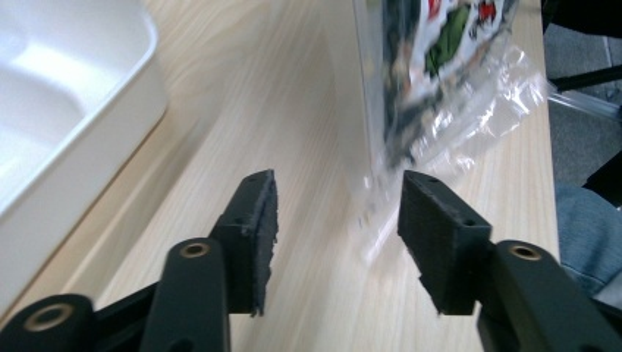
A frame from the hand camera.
What distance is the spot at x=511, y=330 from the camera at? Measure in m. Roughly is fine. 0.06
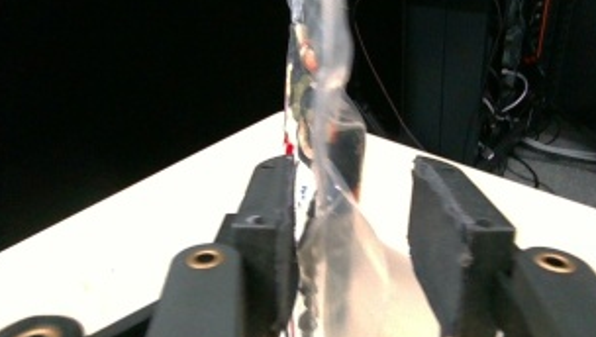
What distance is the spot at x=361, y=42 from the camera at? Measure in m. Roughly is fine. 1.32
